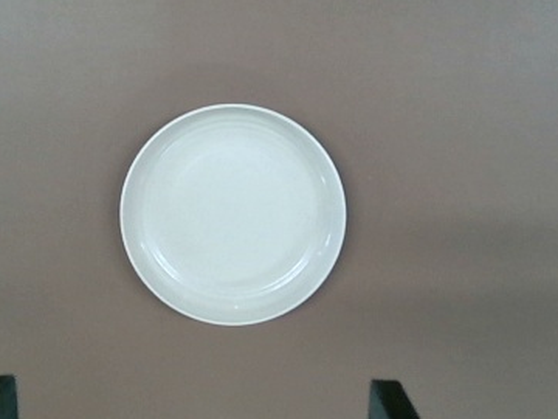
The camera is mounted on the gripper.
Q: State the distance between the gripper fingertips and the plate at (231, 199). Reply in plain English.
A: Approximately 38.1 cm.
